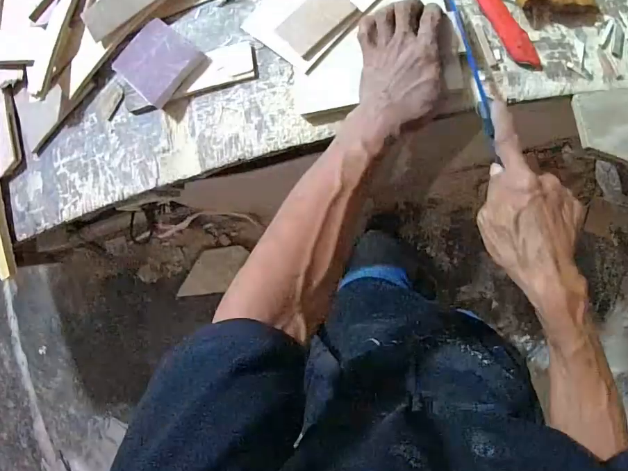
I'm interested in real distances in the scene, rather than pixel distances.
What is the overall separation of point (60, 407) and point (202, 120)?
6.216 ft

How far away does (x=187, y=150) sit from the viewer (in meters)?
0.477

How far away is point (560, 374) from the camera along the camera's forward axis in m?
0.284

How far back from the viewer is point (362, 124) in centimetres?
35.8

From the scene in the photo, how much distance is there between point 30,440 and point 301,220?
2.446 meters

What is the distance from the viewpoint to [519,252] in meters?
0.294

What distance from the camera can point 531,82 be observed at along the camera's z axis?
411mm

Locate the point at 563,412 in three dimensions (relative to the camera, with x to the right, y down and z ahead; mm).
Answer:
(199, 145, 282)

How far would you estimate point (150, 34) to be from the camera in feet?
1.504

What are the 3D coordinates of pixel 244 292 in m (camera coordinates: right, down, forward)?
(-0.049, 0.039, 0.294)

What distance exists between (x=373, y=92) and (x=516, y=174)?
152 millimetres

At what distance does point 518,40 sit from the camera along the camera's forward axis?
1.307 ft

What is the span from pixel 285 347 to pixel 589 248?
1.278 metres

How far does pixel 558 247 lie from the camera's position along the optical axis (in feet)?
0.933

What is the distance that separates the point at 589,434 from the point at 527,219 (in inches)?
7.38

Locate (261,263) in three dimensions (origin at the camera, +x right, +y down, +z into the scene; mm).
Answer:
(-37, 20, 303)

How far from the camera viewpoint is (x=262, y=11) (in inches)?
17.17
